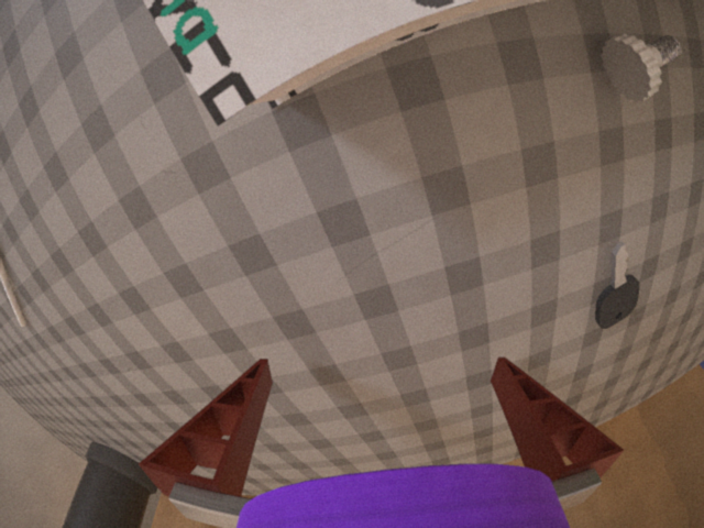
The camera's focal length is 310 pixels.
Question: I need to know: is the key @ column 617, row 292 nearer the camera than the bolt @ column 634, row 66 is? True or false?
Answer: False

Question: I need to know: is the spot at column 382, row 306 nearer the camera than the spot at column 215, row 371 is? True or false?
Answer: True

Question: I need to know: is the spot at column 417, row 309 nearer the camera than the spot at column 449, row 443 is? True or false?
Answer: True

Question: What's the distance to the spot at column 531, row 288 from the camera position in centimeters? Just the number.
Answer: 10.0

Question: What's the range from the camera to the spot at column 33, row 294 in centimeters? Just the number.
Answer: 10.6

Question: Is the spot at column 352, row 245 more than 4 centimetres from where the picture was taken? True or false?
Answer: True

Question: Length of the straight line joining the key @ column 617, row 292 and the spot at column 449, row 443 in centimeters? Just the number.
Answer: 12.7

